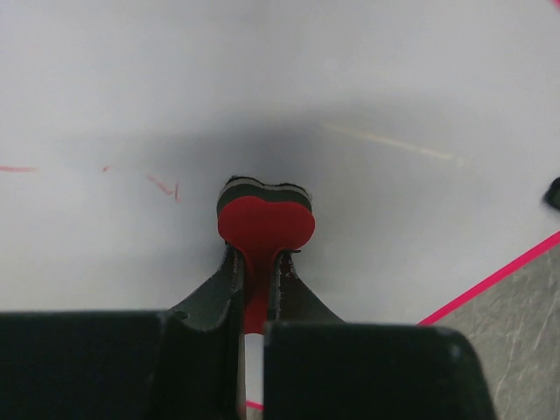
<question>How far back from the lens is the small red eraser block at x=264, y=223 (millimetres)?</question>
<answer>130</answer>
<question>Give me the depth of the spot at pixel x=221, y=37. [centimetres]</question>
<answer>10.3</answer>
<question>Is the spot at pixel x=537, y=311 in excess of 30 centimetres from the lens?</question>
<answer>yes</answer>
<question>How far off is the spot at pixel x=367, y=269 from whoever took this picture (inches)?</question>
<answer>6.5</answer>
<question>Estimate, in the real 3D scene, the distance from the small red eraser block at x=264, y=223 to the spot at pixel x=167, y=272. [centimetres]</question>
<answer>5.4</answer>
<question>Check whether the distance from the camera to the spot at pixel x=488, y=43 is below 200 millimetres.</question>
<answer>yes</answer>
